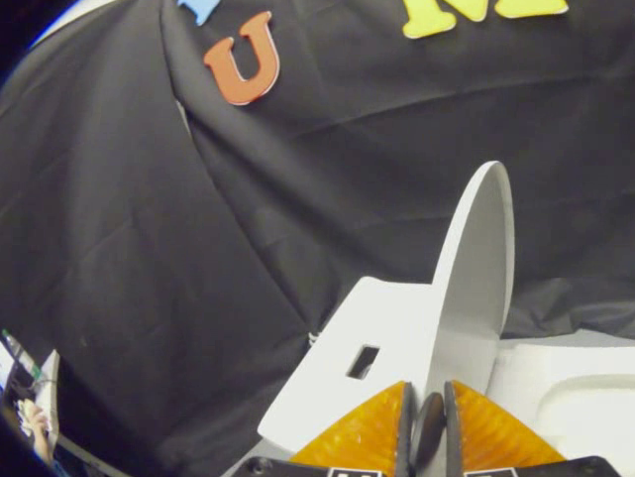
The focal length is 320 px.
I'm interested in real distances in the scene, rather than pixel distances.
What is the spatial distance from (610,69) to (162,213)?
1.453 metres

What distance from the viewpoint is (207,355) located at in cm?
113.1

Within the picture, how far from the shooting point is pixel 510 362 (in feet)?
1.405

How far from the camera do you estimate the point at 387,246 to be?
1078 mm

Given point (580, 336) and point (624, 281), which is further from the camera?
point (580, 336)

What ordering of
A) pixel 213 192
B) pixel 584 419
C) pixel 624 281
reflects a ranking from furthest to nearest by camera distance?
pixel 213 192, pixel 624 281, pixel 584 419

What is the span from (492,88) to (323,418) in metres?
0.826

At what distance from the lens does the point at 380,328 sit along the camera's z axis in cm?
43.0

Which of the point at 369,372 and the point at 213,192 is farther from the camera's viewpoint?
the point at 213,192

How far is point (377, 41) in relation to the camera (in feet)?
2.248

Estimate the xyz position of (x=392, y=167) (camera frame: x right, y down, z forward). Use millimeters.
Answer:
(209, -240, 894)

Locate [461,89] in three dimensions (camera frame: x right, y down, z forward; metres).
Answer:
(0.315, -0.433, 0.651)

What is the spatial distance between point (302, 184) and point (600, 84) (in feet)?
3.156

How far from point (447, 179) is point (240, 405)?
1203mm

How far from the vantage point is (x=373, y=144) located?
0.882 m

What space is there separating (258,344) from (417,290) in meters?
0.951

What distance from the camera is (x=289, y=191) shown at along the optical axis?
1.128 meters

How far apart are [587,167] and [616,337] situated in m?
0.694

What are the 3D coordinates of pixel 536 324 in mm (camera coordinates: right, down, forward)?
(751, 355, 892)

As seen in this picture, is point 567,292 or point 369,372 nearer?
point 369,372

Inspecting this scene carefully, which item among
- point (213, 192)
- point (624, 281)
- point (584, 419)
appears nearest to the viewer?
point (584, 419)

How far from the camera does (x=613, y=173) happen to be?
1.737 ft

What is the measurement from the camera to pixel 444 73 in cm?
65.0
